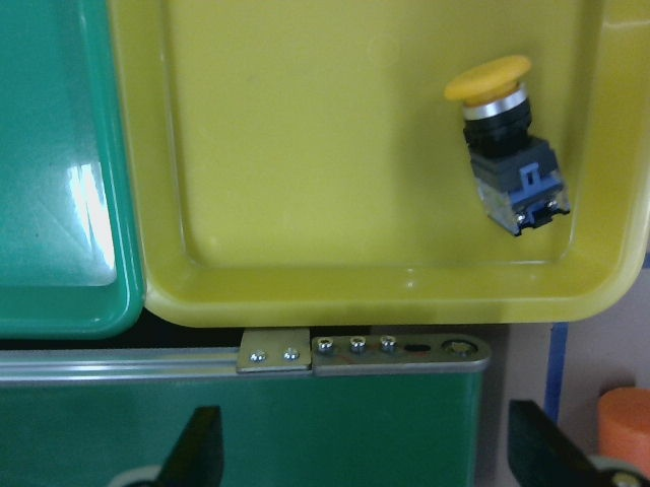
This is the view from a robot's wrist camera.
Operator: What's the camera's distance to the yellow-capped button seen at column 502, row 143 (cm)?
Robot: 21.6 cm
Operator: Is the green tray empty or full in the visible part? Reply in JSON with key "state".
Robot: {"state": "empty"}
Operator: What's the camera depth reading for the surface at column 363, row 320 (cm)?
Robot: 24.2 cm
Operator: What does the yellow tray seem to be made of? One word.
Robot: Plastic
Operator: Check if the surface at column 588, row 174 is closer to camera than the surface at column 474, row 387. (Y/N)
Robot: N
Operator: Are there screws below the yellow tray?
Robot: Yes, there are several.
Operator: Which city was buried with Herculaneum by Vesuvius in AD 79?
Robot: Pompeii
